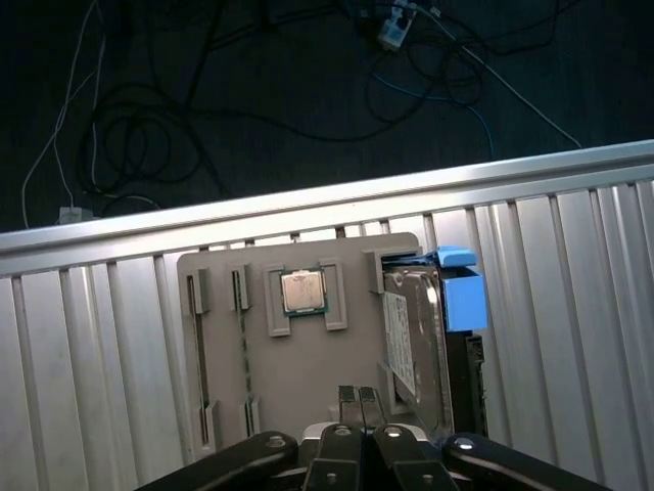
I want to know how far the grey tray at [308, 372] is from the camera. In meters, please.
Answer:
0.340 meters
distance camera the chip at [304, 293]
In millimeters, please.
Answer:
332 millimeters
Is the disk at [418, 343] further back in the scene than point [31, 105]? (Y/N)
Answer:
N
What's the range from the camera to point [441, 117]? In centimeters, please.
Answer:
120.8 centimeters
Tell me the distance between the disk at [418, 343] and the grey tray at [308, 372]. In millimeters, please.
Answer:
138 millimeters
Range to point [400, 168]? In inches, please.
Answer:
47.1 inches
